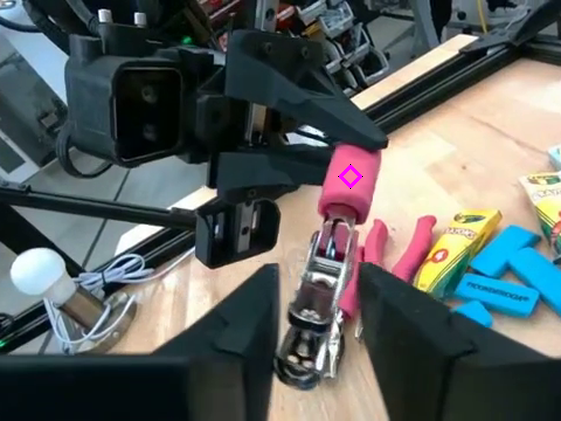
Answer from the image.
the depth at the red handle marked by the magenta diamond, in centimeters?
~14.3 cm
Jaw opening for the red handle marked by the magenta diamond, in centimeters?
~1.9 cm
